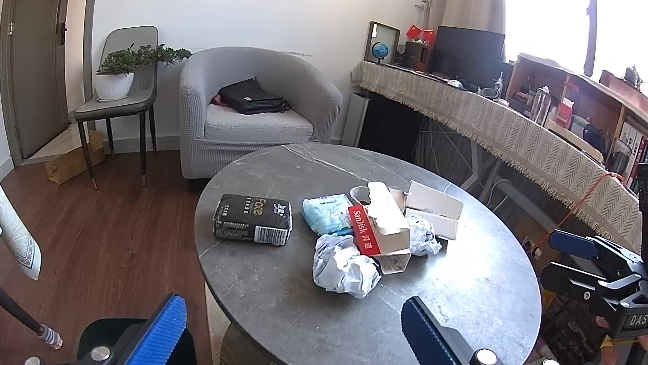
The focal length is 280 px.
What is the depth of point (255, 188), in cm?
35.1
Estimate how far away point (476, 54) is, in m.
1.079
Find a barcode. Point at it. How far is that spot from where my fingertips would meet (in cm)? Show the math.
Where the fingertips would meet: pixel (290, 291), depth ≈ 13.1 cm
Barcode: pixel (275, 237), depth ≈ 25.9 cm
Ahead = object depth − fingertip depth = 25.9 − 13.1 = 12.8 cm
Right of the fingertips ≈ -1.5 cm
Down from the fingertips ≈ -1.8 cm
Distance = √(ahead² + right² + down²) = √(12.8² + (-1.5)² + (-1.8)²) = 13.0 cm
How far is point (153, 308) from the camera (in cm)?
73.2
